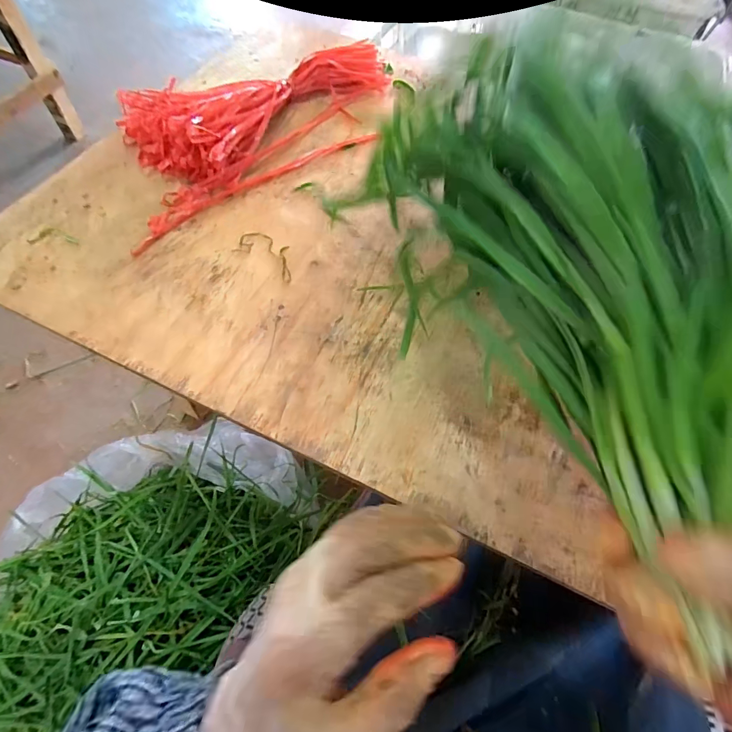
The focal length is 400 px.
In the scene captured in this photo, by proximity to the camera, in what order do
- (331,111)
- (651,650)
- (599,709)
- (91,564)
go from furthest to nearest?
1. (91,564)
2. (331,111)
3. (599,709)
4. (651,650)

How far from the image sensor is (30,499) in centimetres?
60.8

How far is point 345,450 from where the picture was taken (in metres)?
0.314

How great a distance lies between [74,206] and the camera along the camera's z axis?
42.0 centimetres

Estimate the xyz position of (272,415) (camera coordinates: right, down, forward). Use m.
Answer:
(-0.075, 0.040, 0.325)

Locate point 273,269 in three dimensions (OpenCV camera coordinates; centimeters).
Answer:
(-9.1, -9.5, 39.6)

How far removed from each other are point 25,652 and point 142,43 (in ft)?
6.603

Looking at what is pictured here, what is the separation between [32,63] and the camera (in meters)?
1.025

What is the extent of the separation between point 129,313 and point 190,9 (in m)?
2.087

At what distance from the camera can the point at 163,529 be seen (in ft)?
1.938

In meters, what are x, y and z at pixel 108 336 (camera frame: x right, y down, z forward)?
(-0.224, -0.025, 0.350)

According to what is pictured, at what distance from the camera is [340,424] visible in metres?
0.324

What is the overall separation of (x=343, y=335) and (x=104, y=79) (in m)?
1.738

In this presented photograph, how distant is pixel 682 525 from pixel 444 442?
0.187 metres

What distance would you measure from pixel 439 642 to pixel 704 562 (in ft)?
0.331

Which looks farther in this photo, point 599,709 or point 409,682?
point 599,709

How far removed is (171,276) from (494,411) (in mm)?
321

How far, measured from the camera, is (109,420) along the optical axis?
0.825m

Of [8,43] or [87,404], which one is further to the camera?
[8,43]

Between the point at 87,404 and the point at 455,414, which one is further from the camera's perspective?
the point at 87,404

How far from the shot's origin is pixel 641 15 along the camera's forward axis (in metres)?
1.176

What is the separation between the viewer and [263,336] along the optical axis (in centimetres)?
35.8

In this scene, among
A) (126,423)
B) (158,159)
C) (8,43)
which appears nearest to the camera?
(158,159)
